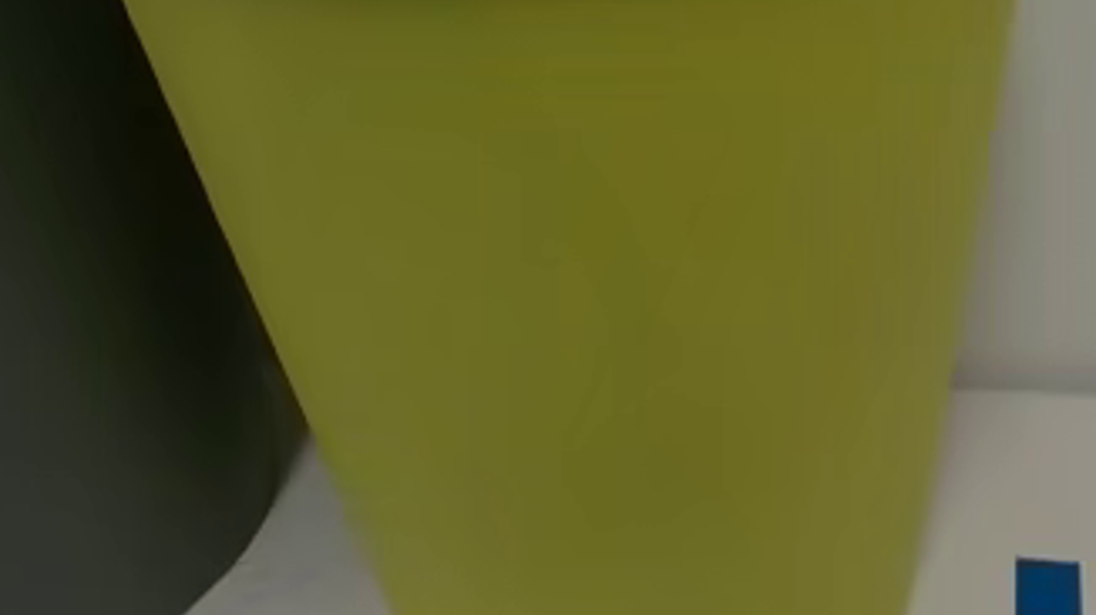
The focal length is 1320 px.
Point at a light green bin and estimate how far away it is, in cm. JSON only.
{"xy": [637, 280], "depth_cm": 24.1}
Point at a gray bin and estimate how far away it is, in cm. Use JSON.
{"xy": [65, 280], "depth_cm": 32.5}
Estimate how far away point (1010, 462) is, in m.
0.43
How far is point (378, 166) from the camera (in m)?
0.23
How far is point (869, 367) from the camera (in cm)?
28.2
